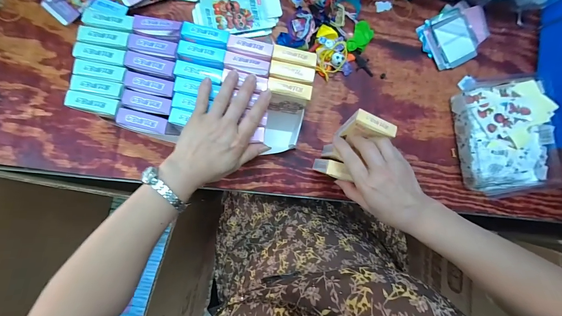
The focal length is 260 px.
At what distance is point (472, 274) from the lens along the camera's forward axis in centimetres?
30.0

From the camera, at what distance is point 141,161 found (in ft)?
1.472

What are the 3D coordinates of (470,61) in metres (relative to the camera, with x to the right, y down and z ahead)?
(0.381, -0.195, 0.522)

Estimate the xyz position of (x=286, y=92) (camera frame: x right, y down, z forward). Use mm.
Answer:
(7, -96, 379)

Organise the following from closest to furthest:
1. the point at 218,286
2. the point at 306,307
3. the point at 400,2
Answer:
the point at 306,307, the point at 218,286, the point at 400,2

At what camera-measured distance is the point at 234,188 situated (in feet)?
1.508

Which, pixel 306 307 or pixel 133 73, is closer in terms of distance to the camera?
pixel 306 307

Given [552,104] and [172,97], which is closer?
[172,97]

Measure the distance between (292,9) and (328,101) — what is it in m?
0.183

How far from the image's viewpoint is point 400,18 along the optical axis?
1.678 ft

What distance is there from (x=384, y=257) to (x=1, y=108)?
0.665 m

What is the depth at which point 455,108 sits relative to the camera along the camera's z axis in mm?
495

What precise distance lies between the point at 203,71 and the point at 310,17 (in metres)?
0.219

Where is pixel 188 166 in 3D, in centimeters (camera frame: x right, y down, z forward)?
(-11.6, 1.1, 32.6)

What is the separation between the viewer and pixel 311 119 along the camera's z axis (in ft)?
1.568

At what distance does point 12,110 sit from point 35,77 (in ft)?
0.213

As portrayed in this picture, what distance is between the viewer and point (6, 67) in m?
0.431

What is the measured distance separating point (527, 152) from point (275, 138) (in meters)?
0.464

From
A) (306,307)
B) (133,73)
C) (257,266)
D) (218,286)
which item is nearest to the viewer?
(306,307)

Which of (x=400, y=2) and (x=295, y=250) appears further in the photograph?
(x=400, y=2)

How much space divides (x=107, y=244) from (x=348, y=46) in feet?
1.561

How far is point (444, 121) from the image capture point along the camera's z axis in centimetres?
50.5

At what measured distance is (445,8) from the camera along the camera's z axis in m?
0.521
